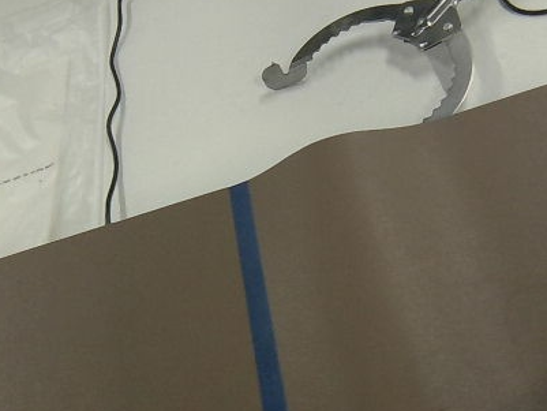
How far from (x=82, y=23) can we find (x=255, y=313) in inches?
17.69

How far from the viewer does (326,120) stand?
467 millimetres

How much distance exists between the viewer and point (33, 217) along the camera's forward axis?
0.494 m

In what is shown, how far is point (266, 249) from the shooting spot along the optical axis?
0.948ft

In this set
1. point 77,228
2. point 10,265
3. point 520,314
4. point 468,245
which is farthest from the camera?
point 77,228

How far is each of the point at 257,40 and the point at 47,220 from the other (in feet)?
0.734

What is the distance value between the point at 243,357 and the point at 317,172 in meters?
0.095

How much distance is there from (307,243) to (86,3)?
460 mm

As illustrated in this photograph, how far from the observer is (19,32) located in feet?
2.119

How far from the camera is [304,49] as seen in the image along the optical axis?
49.3 centimetres

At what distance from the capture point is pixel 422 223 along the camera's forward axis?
0.899 feet

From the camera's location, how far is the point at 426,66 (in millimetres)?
468

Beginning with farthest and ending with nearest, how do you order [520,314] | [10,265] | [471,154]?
[10,265] → [471,154] → [520,314]

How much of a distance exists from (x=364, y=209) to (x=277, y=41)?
284 mm

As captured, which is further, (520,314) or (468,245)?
(468,245)

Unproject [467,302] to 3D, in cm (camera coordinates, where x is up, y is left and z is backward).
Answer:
(-3.8, -7.7, -24.8)

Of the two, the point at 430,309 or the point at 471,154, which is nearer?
the point at 430,309

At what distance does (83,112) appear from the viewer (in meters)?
0.549

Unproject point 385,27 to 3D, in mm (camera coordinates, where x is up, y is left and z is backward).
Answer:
(138, -87, -501)

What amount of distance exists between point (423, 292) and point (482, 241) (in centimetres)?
3.3

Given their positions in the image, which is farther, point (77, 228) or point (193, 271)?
point (77, 228)

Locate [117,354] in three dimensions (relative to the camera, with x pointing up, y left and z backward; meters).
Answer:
(-0.066, 0.069, -0.280)

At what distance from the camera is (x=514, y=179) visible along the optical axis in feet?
0.896
